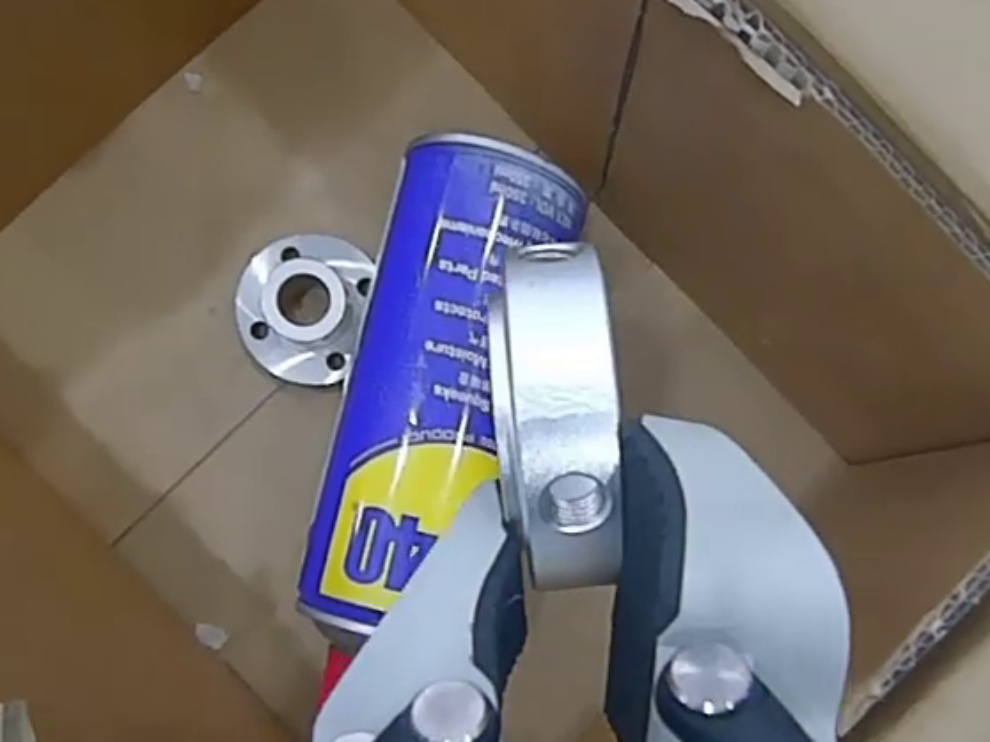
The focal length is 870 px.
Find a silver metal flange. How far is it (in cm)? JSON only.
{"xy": [557, 414], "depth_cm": 11.5}
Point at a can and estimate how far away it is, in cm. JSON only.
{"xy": [416, 446], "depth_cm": 25.6}
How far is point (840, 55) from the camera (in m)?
0.170
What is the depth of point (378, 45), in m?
0.329
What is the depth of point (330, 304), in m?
0.308
